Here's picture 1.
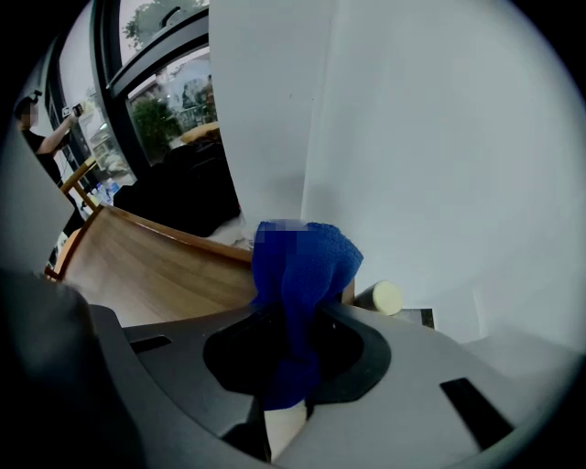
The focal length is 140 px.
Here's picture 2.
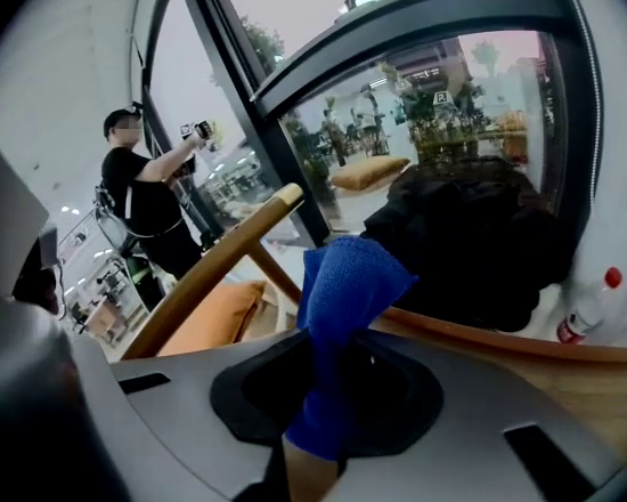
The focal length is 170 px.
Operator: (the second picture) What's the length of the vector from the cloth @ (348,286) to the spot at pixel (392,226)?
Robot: They're about 26.6 centimeters apart.
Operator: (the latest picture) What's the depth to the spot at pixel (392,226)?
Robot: That's 31.2 centimeters.
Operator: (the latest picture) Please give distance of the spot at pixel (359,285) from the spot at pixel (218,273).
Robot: Straight line: 12.5 centimeters.
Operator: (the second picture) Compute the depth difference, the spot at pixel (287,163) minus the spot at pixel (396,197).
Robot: It's 23.4 centimeters farther away.
